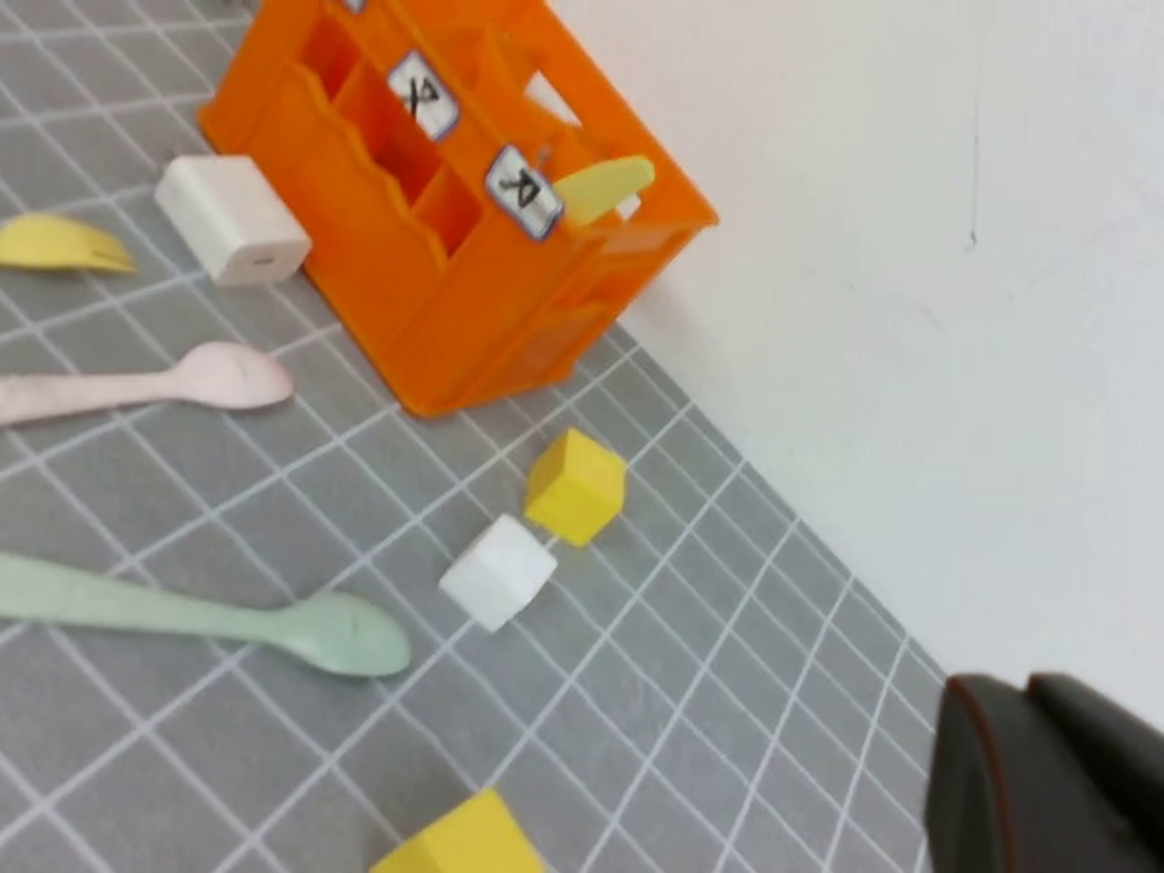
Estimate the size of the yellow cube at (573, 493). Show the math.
Physical size ≈ 4.8 cm
Edges: (552, 530), (602, 445)
Apparent size = √((602 − 552)² + (530 − 445)²) = 99 px
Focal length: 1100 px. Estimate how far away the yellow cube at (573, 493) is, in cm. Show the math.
Distance from the camera = focal length × physical size ÷ apparent size = 1100 × 4.8 ÷ 99 = 53.3 cm
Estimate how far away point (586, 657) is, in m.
0.495
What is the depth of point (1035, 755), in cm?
9.7
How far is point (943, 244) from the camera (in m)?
0.615
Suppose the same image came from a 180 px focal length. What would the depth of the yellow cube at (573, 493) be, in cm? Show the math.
Distance from the camera = focal length × physical size ÷ apparent size = 180 × 4.8 ÷ 99 = 8.7 cm
